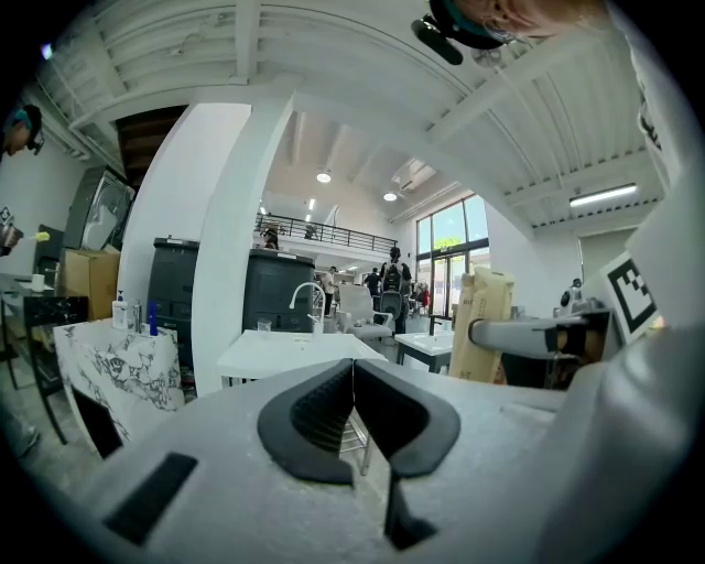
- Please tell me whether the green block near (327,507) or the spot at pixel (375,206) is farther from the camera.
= No green block in view.
- Give me the depth of the spot at pixel (377,152). Measure in feet. Roughly is fine. Digits only.
= 15
- the depth at the spot at pixel (476,149)? Measure in feet. Roughly is fine. Digits only.
= 5
- Locate a tap and estimate the distance from the camera (feet).
= (317,324), 3 feet
